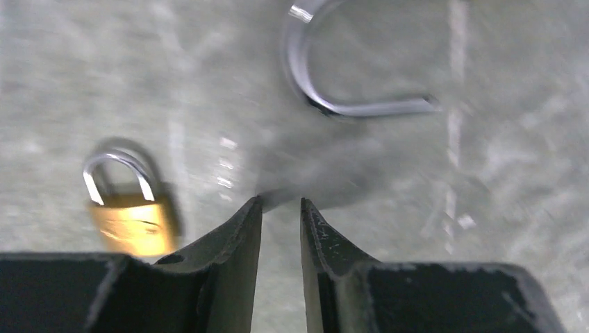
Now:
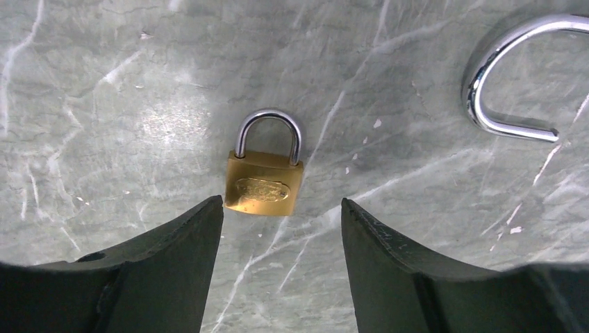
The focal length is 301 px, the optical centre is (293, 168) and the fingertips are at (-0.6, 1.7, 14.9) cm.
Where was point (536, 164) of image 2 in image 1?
[439, 138]
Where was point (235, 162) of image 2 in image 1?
[98, 211]
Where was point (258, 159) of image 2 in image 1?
[117, 203]
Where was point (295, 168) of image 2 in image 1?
[154, 203]
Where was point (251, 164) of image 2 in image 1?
[112, 208]
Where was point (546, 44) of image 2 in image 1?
[362, 7]
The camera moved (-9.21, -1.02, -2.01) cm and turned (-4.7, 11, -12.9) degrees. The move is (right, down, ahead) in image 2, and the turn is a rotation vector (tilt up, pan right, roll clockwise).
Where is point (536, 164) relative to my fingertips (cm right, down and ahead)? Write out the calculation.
Match in image 1: (439, 138)
Lens distortion: small
Without the rotation = (439, 138) rotated by (4.7, -11, 12.9) degrees = (379, 141)
Parallax in x = 379 - 536 = -157 px
Pixels from centre = 379 - 293 = 86 px
Depth = (focal length * move right - pixels from centre * move ahead) / parallax = (301 * (-9.21) - 86 * (-2.01)) / (-157) = (-2772.21 - (-172.86)) / (-157) = -2599.35 / (-157) = 16.6 cm
Right of the camera: about 13.6 cm
Down from the camera: about -0.2 cm
From the fingertips = (right, down, depth) - fingertips = (13.6, -0.2, 16.6) - (-0.6, 1.7, 14.9) = (14.2, -1.9, 1.7) cm
If I closed now, would that point be between the fingertips? no
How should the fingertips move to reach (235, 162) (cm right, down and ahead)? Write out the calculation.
Match in image 1: (98, 211)
Lens distortion: small
Without the rotation = (98, 211) rotated by (4.7, -11, 12.9) degrees = (1, 132)
Parallax in x = 1 - 235 = -234 px
Pixels from centre = 1 - 293 = -292 px
Depth = (focal length * move right - pixels from centre * move ahead) / parallax = (301 * (-9.21) - (-292) * (-2.01)) / (-234) = (-2772.21 - 586.92) / (-234) = -3359.13 / (-234) = 14.4 cm
Right of the camera = (x - centre x) * depth / focal length = (235 - 293) * 14.4 / 301 = -2.8 cm
Down from the camera = (y - centre y) * depth / focal length = (162 - 168) * 14.4 / 301 = -0.3 cm
From the fingertips = (right, down, depth) - fingertips = (-2.8, -0.3, 14.4) - (-0.6, 1.7, 14.9) = (-2.2, -2.0, -0.5) cm
If I closed now, would that point be between the fingertips? maybe
